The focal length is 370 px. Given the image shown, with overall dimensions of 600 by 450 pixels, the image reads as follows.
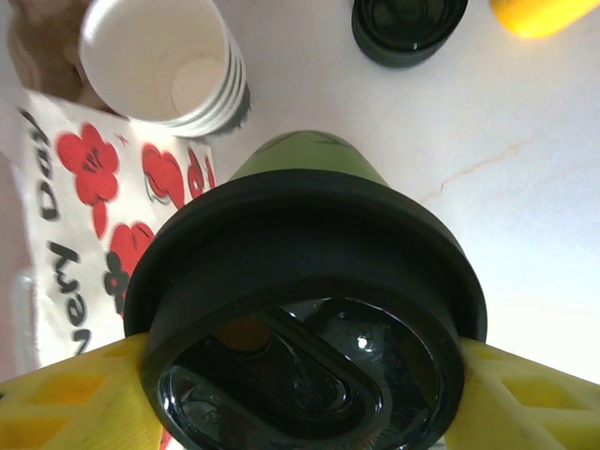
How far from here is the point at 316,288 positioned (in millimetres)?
64

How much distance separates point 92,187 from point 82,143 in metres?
0.020

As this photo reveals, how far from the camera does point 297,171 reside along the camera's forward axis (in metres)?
0.078

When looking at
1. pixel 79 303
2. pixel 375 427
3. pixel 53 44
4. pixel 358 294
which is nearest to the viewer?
pixel 358 294

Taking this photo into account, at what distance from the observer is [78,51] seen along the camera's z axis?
0.344 meters

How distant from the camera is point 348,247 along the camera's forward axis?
0.070 meters

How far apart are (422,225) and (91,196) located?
0.155m

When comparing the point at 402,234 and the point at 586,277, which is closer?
the point at 402,234

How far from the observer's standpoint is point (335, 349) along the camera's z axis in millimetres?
78

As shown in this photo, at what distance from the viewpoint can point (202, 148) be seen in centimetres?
34.6

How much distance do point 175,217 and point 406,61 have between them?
0.314m

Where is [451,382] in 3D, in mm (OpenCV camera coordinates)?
(32, 33, 77)

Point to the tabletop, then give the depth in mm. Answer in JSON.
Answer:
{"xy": [469, 122], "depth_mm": 366}

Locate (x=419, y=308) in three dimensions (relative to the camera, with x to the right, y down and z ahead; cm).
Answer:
(2.2, 1.5, 6.7)

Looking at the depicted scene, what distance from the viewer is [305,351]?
7.7cm

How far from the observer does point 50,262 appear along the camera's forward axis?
0.453ft

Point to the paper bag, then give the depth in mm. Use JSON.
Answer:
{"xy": [84, 216], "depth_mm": 164}

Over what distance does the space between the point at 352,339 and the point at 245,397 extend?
0.028 meters

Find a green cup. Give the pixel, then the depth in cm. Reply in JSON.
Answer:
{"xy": [300, 155], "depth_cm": 11.2}

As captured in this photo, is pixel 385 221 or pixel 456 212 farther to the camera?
pixel 456 212
